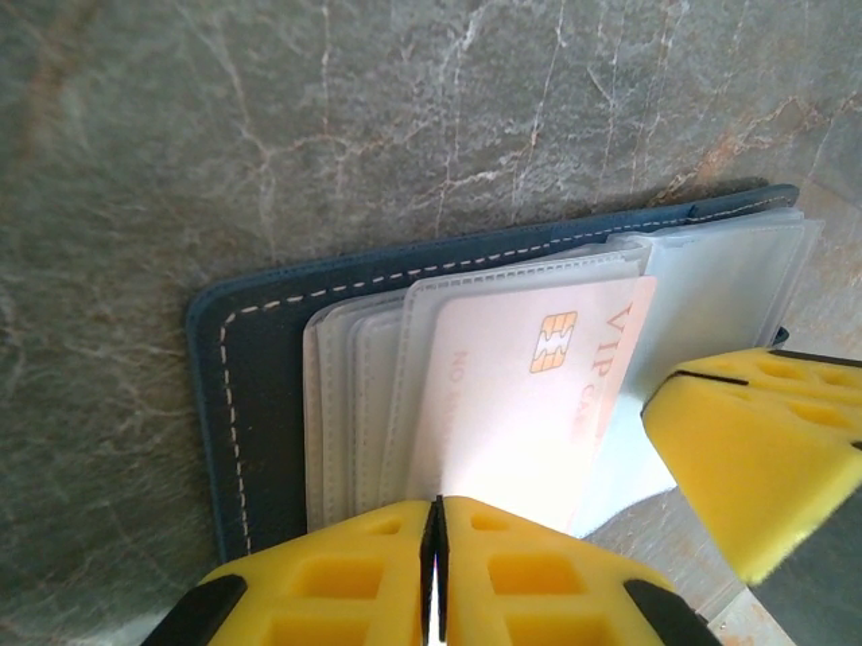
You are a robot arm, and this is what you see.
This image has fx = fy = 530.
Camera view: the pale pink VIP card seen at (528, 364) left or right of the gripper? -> right
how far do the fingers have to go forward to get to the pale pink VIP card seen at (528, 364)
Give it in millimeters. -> 12
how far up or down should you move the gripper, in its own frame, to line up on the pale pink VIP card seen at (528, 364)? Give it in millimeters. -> up: 25
